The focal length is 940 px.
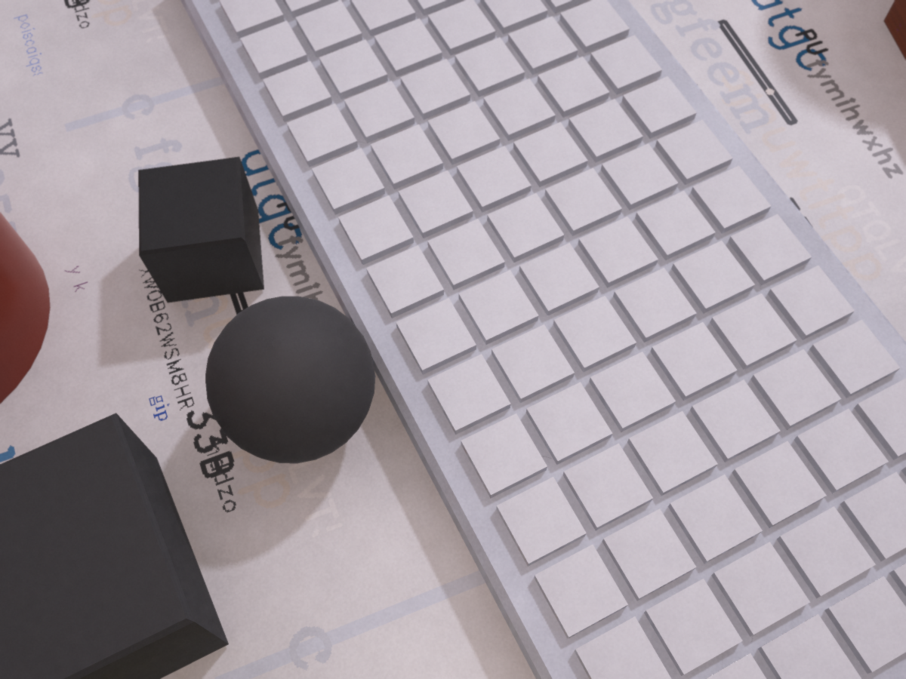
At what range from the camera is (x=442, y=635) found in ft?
0.77

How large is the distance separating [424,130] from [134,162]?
3.68 inches

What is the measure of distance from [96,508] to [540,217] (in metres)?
0.14

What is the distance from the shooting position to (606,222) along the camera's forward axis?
0.885 ft

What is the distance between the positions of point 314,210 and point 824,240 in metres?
0.15

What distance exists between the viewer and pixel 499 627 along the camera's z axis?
234 mm

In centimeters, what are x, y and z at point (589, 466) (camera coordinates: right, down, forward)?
(3.4, 3.2, 23.5)

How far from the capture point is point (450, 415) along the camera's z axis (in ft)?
0.79

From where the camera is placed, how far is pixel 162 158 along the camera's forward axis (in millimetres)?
299

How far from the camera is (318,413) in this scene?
0.22 m

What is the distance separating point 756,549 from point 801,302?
70 mm

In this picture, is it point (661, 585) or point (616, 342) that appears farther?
point (616, 342)

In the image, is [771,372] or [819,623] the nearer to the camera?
[819,623]

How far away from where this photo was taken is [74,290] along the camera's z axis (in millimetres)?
278

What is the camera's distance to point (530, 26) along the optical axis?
0.30 m

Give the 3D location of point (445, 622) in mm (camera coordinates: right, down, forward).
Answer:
(-2, 71, 235)

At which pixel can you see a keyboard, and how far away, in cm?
(594,330), 25.1 cm

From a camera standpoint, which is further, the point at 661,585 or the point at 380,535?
the point at 380,535
